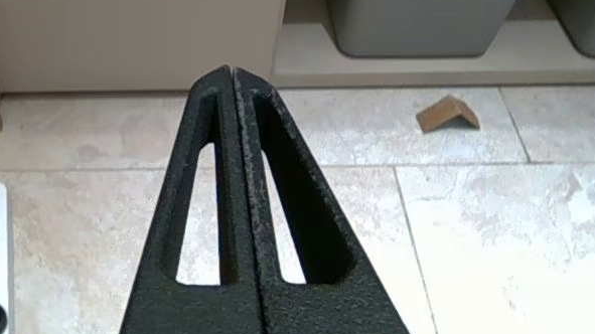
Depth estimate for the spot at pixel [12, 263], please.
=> 79.3 centimeters
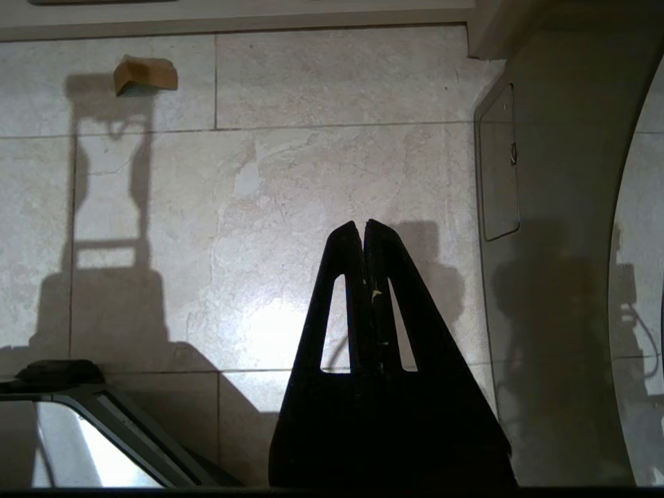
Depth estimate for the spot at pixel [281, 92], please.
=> 62.9 centimeters
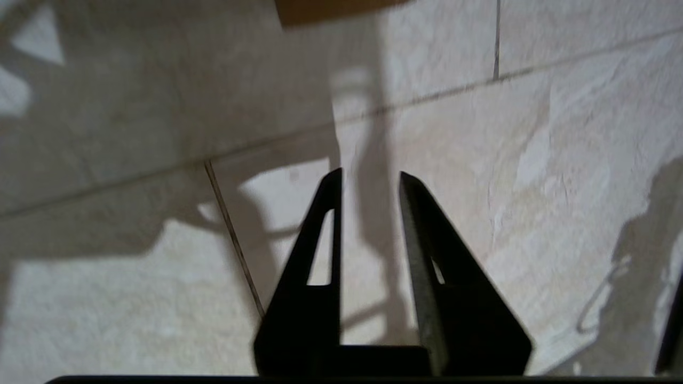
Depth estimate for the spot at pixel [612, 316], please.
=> 46.0 centimeters
